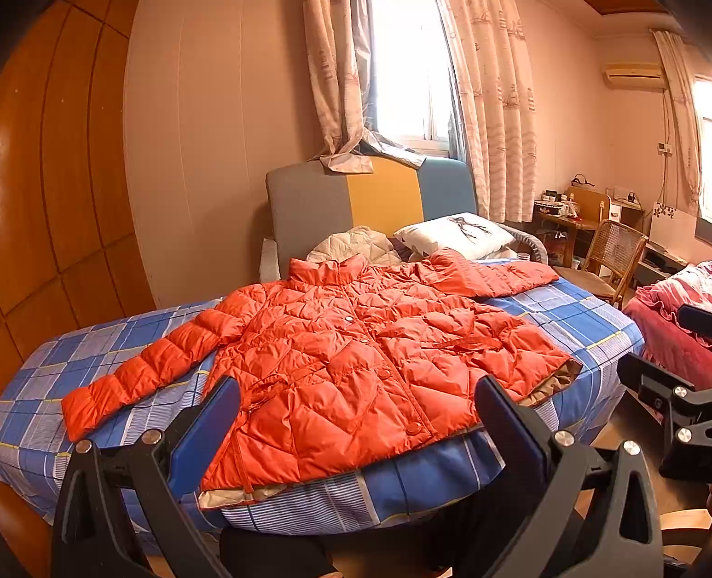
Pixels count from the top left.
The Euclidean distance from the spot at x=373, y=337 to the orange quilted puffer jacket near x=356, y=354 measures 3.2 inches.
Between the orange quilted puffer jacket near x=356, y=354 and the spot at x=524, y=297, the one more in the foreground is the orange quilted puffer jacket near x=356, y=354.
The range from the camera to the spot at x=439, y=503 is 9.9 inches.
The spot at x=172, y=297 lies at roughly 63.1 inches from the camera.
By my estimate, the spot at x=420, y=502 is 9.8 inches from the camera.
